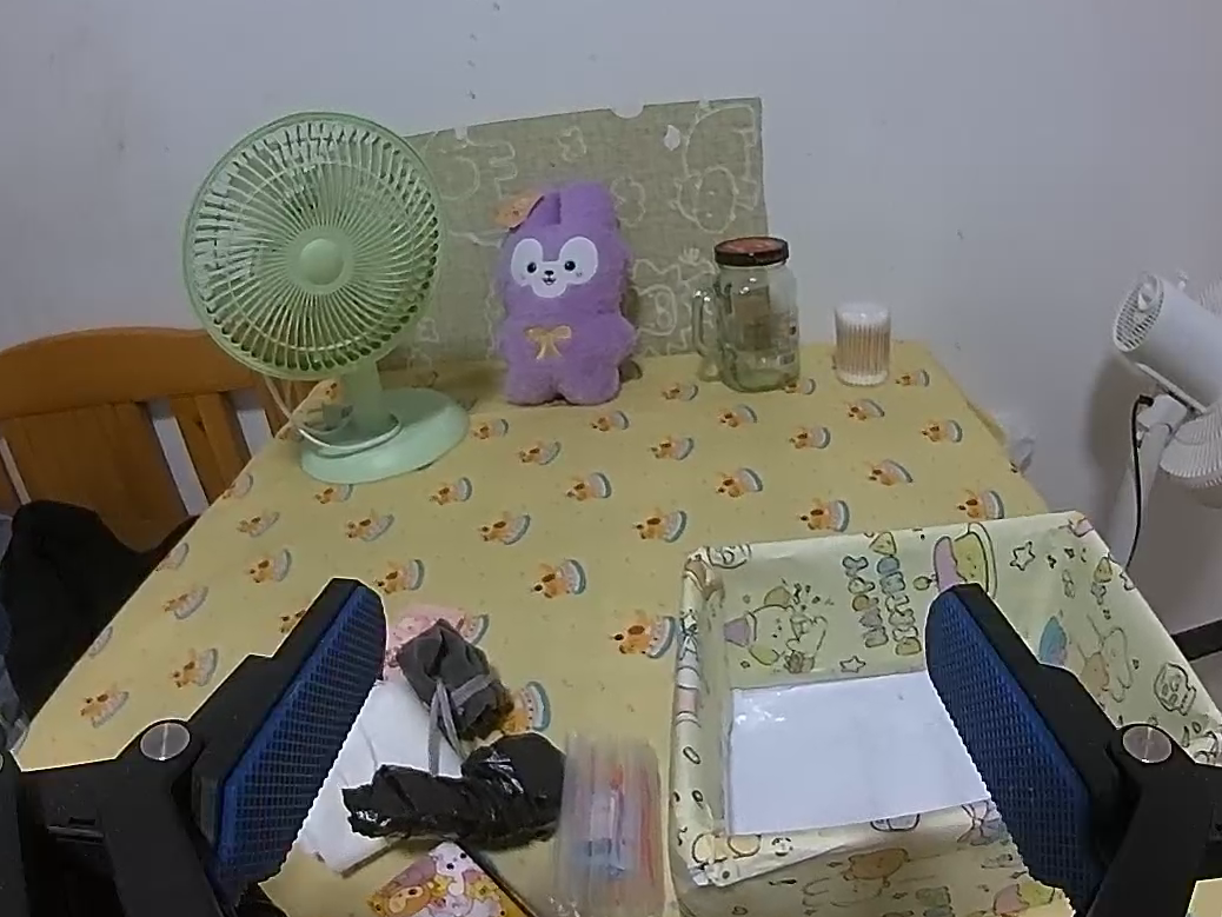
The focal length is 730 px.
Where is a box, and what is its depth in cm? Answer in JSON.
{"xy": [774, 619], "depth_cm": 32.9}
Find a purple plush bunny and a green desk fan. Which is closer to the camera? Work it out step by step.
Purple plush bunny: at (564, 338), depth ≈ 70.5 cm
Green desk fan: at (316, 231), depth ≈ 49.7 cm
Depths: 49.7 < 70.5
Closer to the camera: green desk fan
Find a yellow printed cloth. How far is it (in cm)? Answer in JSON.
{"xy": [551, 535], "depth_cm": 52.4}
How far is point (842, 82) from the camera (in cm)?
70.9
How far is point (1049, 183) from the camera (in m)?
0.74
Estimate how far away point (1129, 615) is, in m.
0.25
